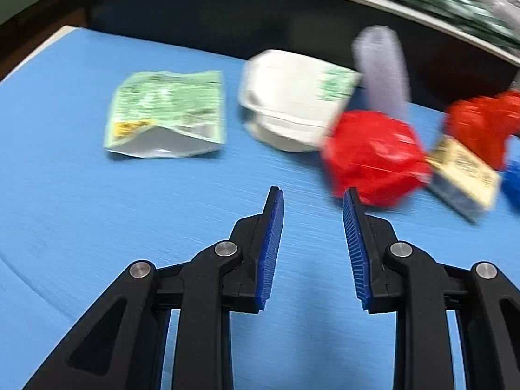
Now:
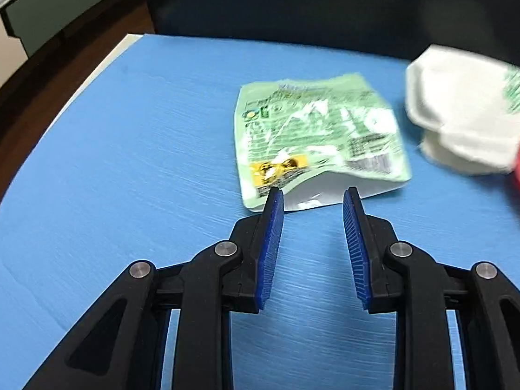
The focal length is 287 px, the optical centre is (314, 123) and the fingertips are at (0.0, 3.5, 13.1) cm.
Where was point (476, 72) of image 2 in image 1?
[300, 69]
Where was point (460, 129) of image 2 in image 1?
[277, 112]
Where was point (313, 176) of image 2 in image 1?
[151, 131]
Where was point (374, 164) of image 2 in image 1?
[199, 130]
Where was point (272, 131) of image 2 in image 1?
[136, 101]
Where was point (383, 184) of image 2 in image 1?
[201, 143]
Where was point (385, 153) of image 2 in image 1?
[211, 123]
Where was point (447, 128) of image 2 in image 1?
[266, 110]
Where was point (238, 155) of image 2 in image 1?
[109, 116]
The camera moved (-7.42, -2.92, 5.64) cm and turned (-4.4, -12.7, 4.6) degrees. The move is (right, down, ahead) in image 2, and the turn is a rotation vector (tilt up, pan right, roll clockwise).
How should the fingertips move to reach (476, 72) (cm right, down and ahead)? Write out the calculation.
Match in image 1: (300, 69)
Lens distortion: too large to triangulate
Depth: about 17.2 cm
Right of the camera: about 11.1 cm
Down from the camera: about -3.5 cm
From the fingertips = (right, down, depth) - fingertips = (11.1, -3.5, 17.2) - (0.0, 3.5, 13.1) = (11.1, -7.0, 4.1) cm
Would closing now pinch that exact spot? no
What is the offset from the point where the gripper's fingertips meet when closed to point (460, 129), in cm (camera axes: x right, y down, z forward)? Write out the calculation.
Match in image 1: (277, 112)
Lens distortion: too large to triangulate
Depth: about 16.5 cm
Right of the camera: about 9.3 cm
Down from the camera: about 0.4 cm
From the fingertips = (right, down, depth) - fingertips = (9.3, 0.4, 16.5) - (0.0, 3.5, 13.1) = (9.3, -3.1, 3.4) cm
Would closing now pinch that exact spot? no
